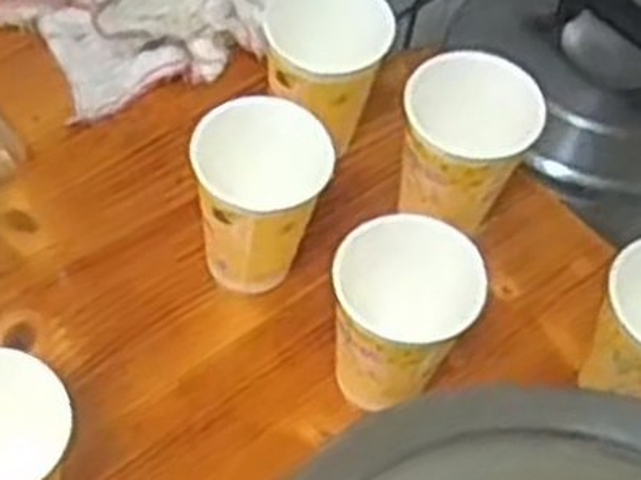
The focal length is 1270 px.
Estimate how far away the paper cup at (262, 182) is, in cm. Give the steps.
Opposite edges: (259, 95), (259, 293)
Actual size ≈ 11.5 cm
Size in pixels = 293 - 95 = 198 px
Depth = focal length × actual size / size in pixels = 1270 × 11.5 / 198 = 73.8 cm
